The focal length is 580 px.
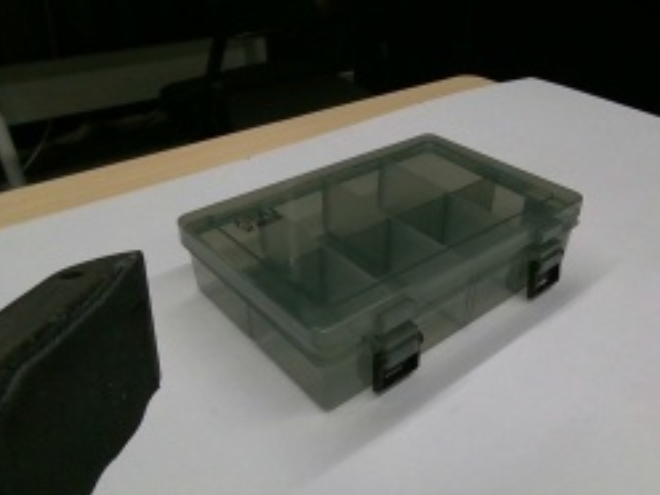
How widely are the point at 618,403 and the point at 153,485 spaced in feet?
0.70

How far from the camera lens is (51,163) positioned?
6.305 ft

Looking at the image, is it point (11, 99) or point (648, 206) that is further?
point (11, 99)

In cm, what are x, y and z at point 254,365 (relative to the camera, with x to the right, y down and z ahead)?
(-3.7, 6.0, 29.5)

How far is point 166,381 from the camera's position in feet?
0.94

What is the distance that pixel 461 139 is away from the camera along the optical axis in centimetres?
53.0

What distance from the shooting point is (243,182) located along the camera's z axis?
0.46 m

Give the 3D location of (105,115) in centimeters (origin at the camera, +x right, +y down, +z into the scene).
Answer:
(-77.7, -45.9, 214.3)

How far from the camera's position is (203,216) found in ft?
1.09

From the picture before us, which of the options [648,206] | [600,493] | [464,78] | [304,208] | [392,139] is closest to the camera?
[600,493]

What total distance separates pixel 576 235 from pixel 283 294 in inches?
9.21

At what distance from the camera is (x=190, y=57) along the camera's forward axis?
5.806 feet

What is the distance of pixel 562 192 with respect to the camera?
0.34 meters

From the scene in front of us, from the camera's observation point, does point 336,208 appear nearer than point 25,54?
Yes

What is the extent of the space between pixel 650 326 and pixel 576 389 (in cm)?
7.7

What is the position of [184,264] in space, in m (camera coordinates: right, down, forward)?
(-0.088, 0.011, 0.371)

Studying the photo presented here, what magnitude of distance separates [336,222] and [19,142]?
1.72 m

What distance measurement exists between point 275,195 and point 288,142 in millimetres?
236

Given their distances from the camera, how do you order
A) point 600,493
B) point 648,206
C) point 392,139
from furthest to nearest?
point 392,139 → point 648,206 → point 600,493

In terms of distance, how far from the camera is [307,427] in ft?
0.86

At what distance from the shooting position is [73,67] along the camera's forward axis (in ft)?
5.44

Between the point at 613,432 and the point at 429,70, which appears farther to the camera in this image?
the point at 429,70

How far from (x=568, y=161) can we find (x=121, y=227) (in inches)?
14.30
